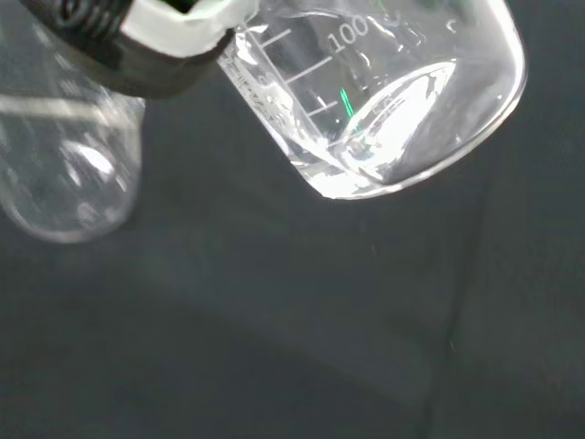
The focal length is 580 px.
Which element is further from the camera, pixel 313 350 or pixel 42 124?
pixel 42 124

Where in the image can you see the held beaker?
(384, 97)

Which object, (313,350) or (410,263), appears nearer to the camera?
(313,350)

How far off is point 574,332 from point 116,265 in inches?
9.32

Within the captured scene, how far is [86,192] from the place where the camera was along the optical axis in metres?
0.29

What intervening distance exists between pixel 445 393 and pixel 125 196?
0.600ft

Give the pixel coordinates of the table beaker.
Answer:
(63,153)

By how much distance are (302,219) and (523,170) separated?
5.93 inches

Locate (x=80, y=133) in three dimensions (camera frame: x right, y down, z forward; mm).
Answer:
(-110, -45, 303)

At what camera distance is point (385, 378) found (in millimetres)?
273

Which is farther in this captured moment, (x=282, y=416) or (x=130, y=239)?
(x=130, y=239)

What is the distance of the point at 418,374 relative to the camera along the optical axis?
0.909 ft

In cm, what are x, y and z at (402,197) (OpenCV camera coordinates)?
(6.3, -1.2, 33.0)

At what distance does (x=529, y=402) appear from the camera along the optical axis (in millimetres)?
282

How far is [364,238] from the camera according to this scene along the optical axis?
310 mm

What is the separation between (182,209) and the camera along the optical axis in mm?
296

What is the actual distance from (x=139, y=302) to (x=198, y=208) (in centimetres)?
5.9

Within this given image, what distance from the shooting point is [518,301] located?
31.1cm

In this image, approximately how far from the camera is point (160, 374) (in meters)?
0.25
